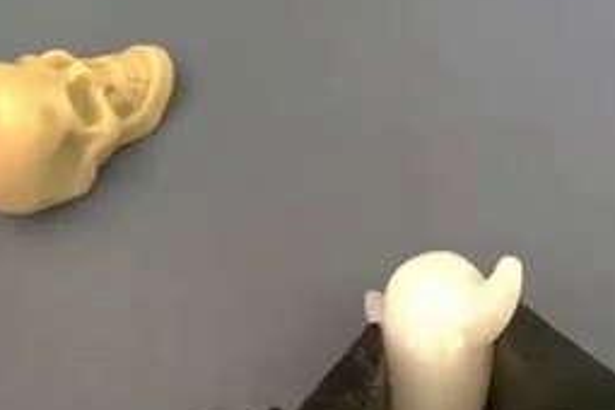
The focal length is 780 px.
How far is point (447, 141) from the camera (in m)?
0.126
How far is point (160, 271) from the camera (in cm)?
12.2
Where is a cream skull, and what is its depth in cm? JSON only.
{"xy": [51, 129], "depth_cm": 10.8}
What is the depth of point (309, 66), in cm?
13.1
